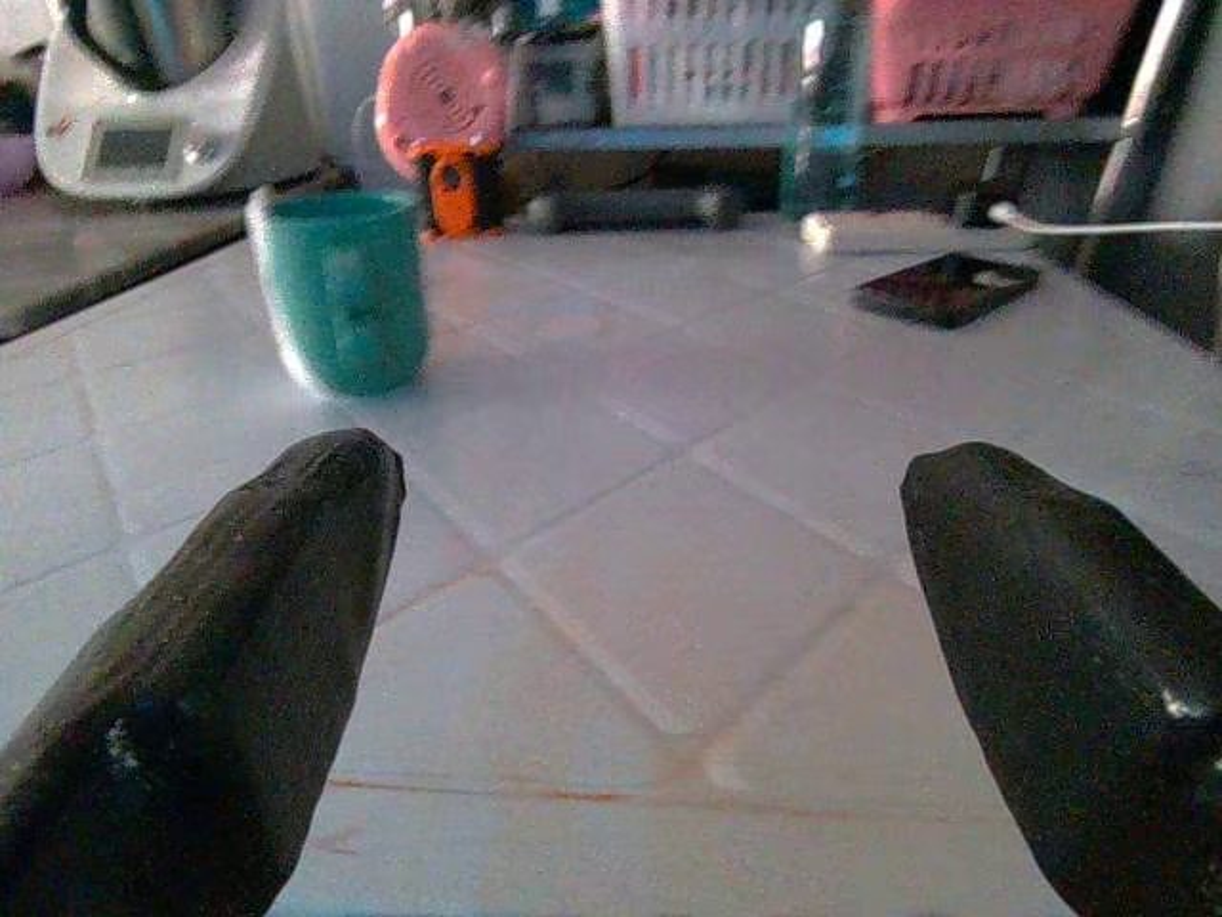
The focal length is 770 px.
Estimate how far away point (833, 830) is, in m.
0.176
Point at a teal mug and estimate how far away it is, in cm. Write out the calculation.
Position in the image: (337, 256)
Edge pixels: (264, 295), (418, 282)
Span in the image = √((418 − 264)² + (295 − 282)²) = 155 px
Real span ≈ 7.1 cm
Depth = focal length × real span ÷ span in the image = 770 × 7.1 ÷ 155 = 35.3 cm
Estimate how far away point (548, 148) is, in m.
0.770
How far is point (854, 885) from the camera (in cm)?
16.4
